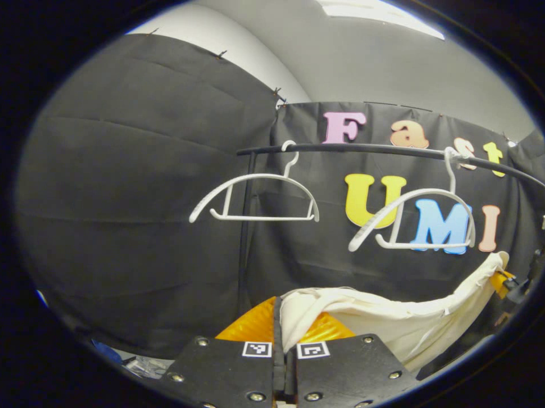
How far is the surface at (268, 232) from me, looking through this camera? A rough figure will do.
approximately 97 cm
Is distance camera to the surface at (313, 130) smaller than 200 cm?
yes
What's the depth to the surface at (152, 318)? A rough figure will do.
approximately 51 cm
